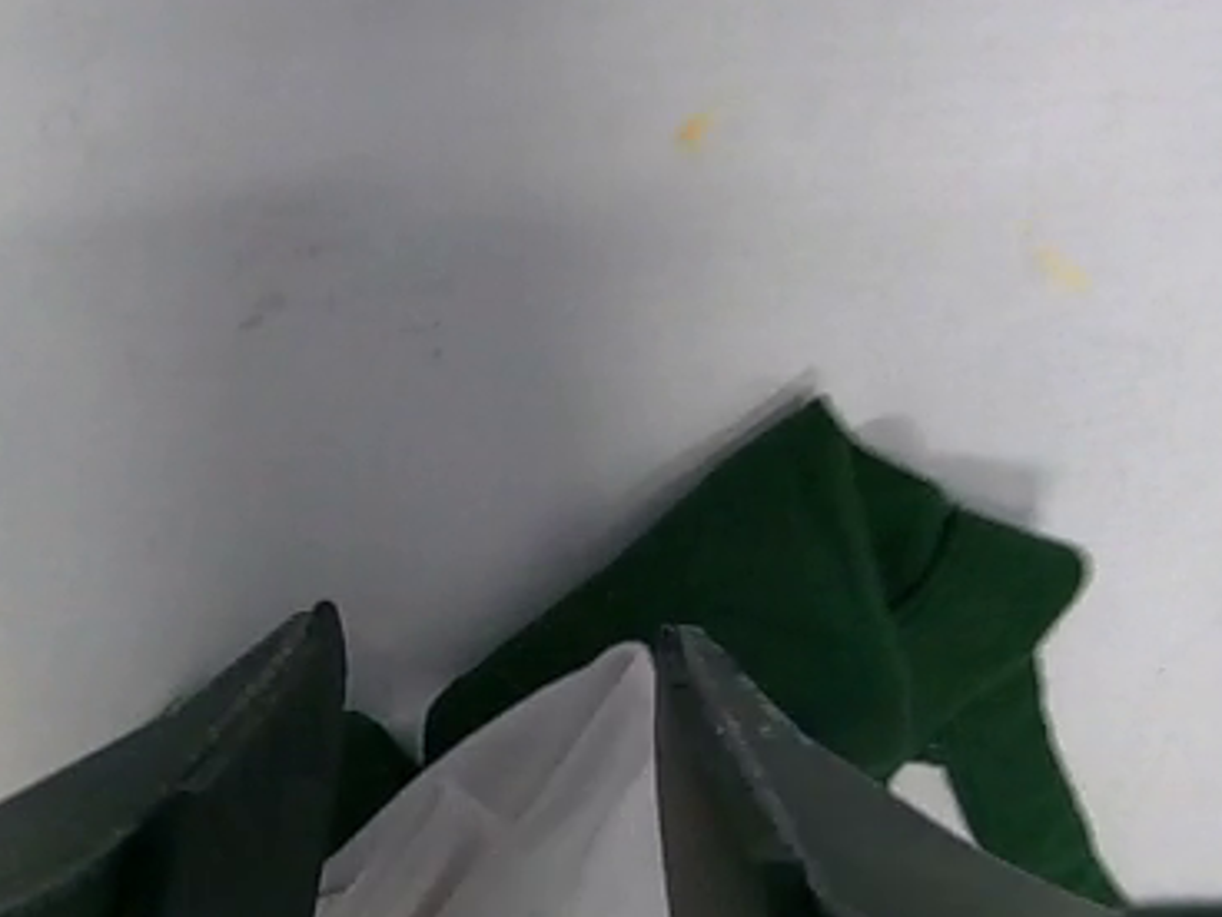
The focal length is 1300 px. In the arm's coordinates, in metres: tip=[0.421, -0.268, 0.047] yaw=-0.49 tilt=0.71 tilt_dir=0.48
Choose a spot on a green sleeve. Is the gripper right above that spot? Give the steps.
Green sleeve: pixel (821, 569)
Going straight down, the gripper lands at: (405, 558)
Gap right in the picture ~ 0.055 m
Gap up in the picture ~ -0.003 m
Picture right, in the arm's axes = (cos(yaw), sin(yaw)) = (cos(-0.49), sin(-0.49)) = (0.882, -0.471)
Picture up, in the arm's axes = (-sin(yaw), cos(yaw)) = (0.471, 0.882)
Move = gap right * picture right + gap up * picture up = 0.055 * (0.882, -0.471) + (-0.003) * (0.471, 0.882) = (0.047, -0.029) m
Target = tip + move = (0.421, -0.268) + (0.047, -0.029) = (0.468, -0.297) m
Distance to move = sqrt(0.047**2 + (-0.029)**2) = 0.055 m
Lined up (within 0.02 m)? 0.055 >= 0.02, so no
